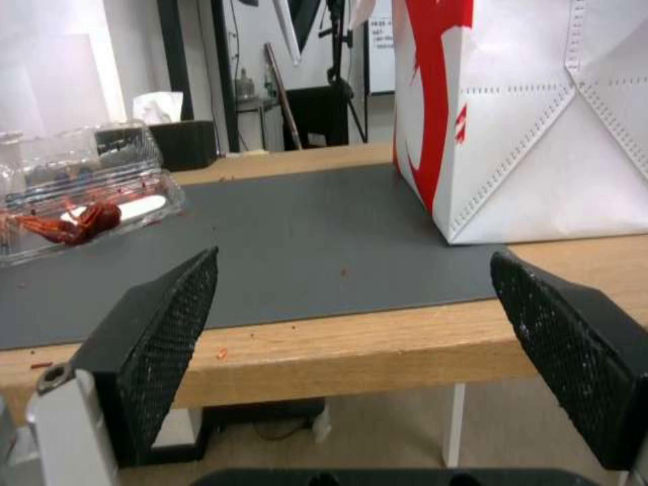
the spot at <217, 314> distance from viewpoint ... 9.3 inches
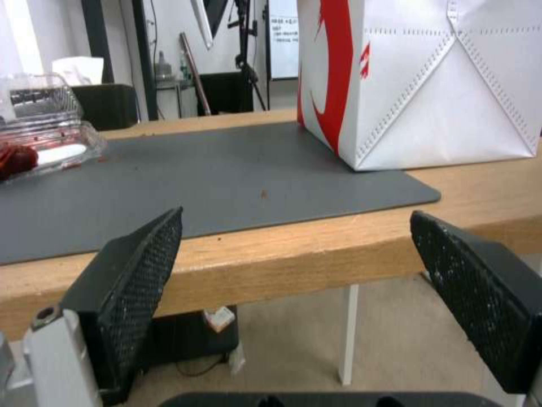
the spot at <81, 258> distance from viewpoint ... 6.9 inches
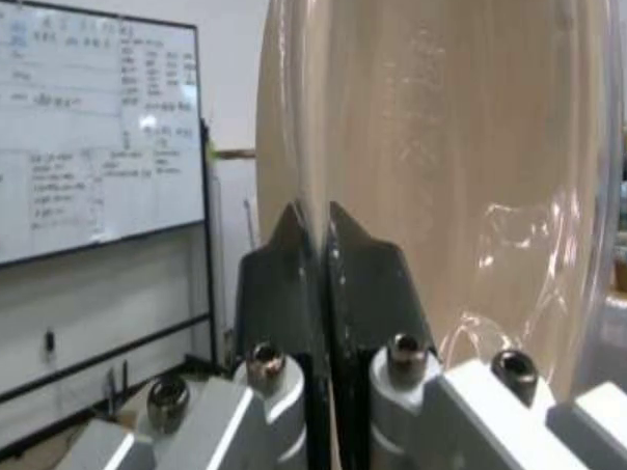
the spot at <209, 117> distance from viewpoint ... 122.6 inches
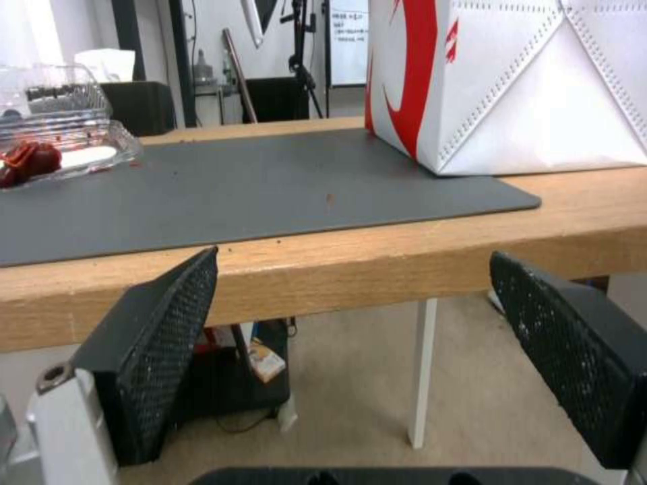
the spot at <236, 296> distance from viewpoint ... 6.2 inches
